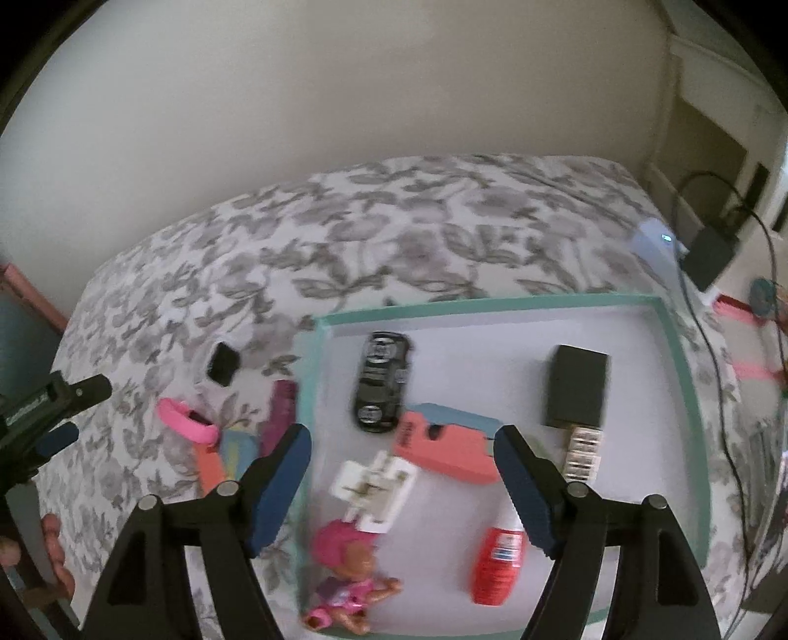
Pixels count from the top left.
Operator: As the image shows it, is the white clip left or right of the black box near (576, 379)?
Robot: Left
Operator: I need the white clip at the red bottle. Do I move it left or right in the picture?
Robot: Right
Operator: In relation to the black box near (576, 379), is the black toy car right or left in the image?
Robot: Left
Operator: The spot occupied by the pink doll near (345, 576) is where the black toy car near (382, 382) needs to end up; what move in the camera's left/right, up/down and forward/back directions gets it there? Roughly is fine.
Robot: 20 mm to the left, 111 mm down, 57 mm back
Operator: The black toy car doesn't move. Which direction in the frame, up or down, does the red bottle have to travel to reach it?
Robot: Up
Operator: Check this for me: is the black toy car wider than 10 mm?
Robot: Yes
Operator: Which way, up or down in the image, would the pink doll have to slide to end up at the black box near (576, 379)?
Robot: Up
